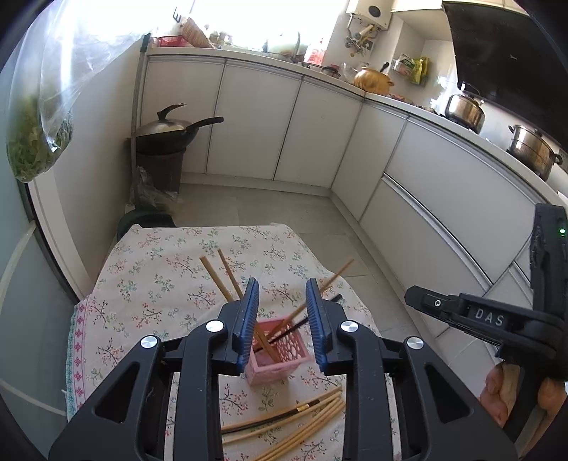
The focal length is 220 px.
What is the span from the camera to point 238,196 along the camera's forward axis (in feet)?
3.976

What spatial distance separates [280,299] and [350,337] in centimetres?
37.3

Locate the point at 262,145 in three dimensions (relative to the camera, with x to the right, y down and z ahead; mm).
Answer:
(-116, -471, 1126)

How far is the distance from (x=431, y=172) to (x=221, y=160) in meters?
1.030

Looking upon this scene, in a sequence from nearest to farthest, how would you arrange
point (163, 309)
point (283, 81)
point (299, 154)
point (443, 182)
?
point (163, 309) < point (443, 182) < point (283, 81) < point (299, 154)

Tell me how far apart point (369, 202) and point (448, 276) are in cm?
57.4

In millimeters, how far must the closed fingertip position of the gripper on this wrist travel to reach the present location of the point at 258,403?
267

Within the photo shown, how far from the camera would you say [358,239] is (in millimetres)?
1190

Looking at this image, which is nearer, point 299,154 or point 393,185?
point 393,185

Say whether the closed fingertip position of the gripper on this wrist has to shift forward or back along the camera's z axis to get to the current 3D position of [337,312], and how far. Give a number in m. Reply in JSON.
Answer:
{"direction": "back", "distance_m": 0.036}

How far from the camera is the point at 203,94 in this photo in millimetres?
858

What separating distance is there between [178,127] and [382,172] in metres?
0.942

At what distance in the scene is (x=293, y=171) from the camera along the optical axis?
128.9 cm

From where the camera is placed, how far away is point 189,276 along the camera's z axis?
41.0 cm

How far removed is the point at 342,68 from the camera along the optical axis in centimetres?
121.6

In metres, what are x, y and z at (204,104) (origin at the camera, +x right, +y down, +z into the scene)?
(-0.390, -0.626, 0.892)

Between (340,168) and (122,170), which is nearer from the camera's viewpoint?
(122,170)

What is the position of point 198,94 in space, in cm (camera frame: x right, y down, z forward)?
(-41.0, -66.3, 85.0)

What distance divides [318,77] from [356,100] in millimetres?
275

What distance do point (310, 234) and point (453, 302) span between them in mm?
1010

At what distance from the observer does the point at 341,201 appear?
131.9cm

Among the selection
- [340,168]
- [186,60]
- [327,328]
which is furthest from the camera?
[340,168]

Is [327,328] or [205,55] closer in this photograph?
[327,328]

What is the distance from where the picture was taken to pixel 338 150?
4.113 feet

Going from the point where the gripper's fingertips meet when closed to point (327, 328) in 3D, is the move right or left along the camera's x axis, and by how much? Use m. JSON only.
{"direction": "right", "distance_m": 0.018}

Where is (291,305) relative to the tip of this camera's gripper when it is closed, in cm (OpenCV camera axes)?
(1.6, 11.7, 30.2)

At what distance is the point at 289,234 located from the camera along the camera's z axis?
606 mm
